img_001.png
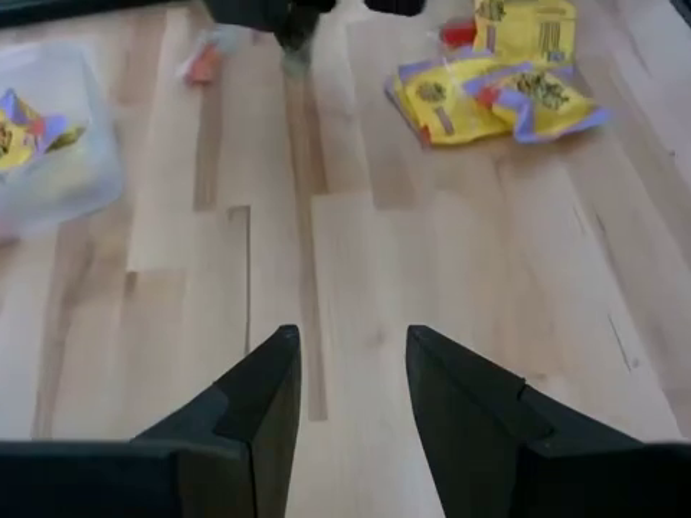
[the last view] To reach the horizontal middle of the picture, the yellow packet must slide left.
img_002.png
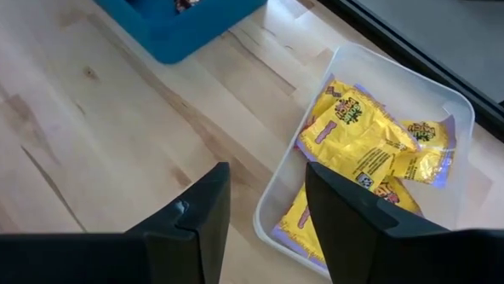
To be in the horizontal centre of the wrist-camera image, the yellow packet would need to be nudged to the left.
